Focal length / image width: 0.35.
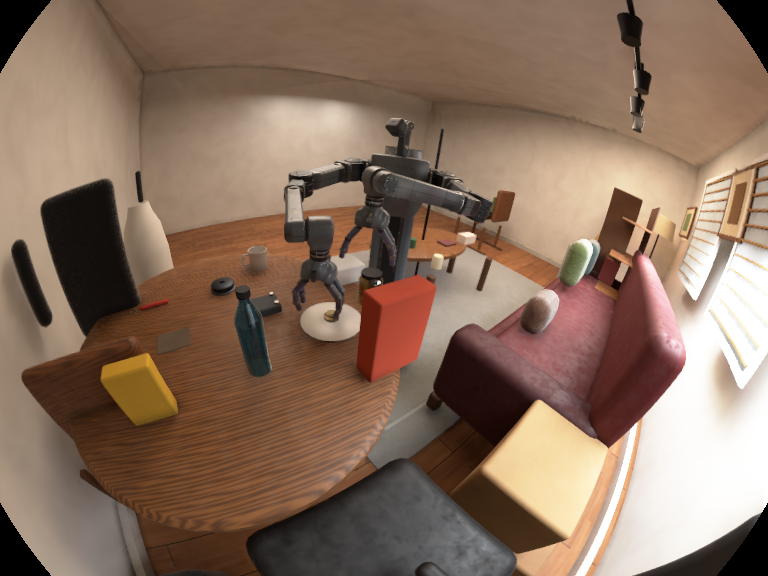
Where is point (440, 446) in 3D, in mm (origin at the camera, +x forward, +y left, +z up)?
(1277, -316, -885)

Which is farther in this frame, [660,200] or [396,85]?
[396,85]

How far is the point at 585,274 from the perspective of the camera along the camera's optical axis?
6.856 feet

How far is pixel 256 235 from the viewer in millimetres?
3527

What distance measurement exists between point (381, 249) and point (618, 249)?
2420mm

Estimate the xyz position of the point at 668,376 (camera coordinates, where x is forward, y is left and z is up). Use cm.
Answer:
(42.4, -84.4, -26.2)

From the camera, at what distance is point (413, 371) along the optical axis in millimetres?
1749

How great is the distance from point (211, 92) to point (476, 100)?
482.5cm

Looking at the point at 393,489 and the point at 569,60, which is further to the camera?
the point at 569,60

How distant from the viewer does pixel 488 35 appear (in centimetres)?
150.7

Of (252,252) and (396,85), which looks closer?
(252,252)

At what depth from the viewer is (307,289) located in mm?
1026

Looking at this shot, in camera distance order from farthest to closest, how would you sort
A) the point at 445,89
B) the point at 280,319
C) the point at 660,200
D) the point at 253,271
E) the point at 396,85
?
the point at 396,85
the point at 445,89
the point at 660,200
the point at 253,271
the point at 280,319

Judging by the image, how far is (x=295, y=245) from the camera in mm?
3351

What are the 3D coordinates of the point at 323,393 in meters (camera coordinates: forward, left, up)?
(0.623, 0.153, -0.267)

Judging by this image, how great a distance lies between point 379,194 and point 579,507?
1.139 meters

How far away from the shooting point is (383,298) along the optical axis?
56.9cm

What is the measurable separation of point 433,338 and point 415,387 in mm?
545

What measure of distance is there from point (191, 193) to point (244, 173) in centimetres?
96.5

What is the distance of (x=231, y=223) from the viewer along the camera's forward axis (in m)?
3.898

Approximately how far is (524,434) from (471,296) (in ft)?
7.083

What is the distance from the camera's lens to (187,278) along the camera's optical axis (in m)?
0.966

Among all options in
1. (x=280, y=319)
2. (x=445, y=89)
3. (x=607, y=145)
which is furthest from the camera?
(x=445, y=89)
